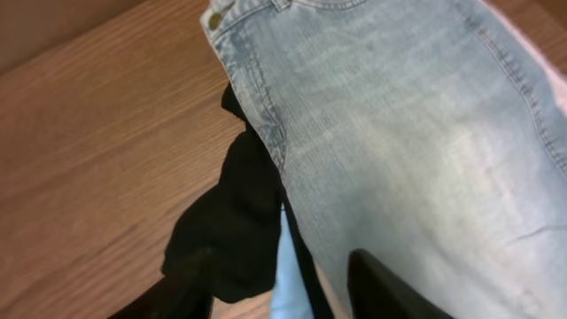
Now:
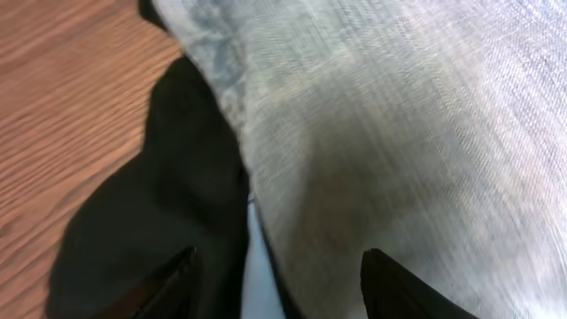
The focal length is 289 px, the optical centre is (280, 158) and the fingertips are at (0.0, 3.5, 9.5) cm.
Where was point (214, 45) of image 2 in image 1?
[270, 128]
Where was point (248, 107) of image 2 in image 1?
[285, 156]
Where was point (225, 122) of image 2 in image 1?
[273, 164]
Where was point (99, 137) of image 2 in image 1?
[194, 173]
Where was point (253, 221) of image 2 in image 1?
[284, 220]
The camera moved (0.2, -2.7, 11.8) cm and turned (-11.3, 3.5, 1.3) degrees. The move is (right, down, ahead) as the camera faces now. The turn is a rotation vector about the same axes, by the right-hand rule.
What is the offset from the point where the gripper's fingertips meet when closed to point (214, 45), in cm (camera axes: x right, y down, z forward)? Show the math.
Match in image 1: (270, 128)
Lens distortion: small
Corrected for the turn = (270, 128) rotated by (11.3, -3.5, -1.3) degrees = (250, 69)
Disparity in x = 250 − 214 = 36 px
Pixels from centre = 250 − 280 = -30 px
Depth = (focal length × move right − pixels from centre × move ahead) / disparity = (289 × 0.2 − (-30) × 11.8) / 36 = (57.8 − (-354)) / 36 = 411.8 / 36 = 11.4 cm
Right of the camera = (x − centre x) × depth / focal length = (214 − 280) × 11.4 / 289 = -2.6 cm
Down from the camera = (y − centre y) × depth / focal length = (45 − 158) × 11.4 / 289 = -4.5 cm
From the fingertips = (right, down, depth) − fingertips = (-2.6, -4.5, 11.4) − (0.0, 3.5, 9.5) = (-2.6, -8.0, 1.9) cm
Would closing now pinch that exact spot? no
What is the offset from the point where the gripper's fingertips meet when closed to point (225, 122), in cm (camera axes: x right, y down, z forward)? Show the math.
Match in image 1: (273, 164)
Lens distortion: small, but there's too little parallax to triangulate reliably
Depth ≈ 15.2 cm
Right of the camera = (x − centre x) × depth / focal length = (225 − 280) × 15.2 / 289 = -2.9 cm
Down from the camera = (y − centre y) × depth / focal length = (122 − 158) × 15.2 / 289 = -1.9 cm
From the fingertips = (right, down, depth) − fingertips = (-2.9, -1.9, 15.2) − (0.0, 3.5, 9.5) = (-2.9, -5.4, 5.7) cm
Would closing now pinch that exact spot? no
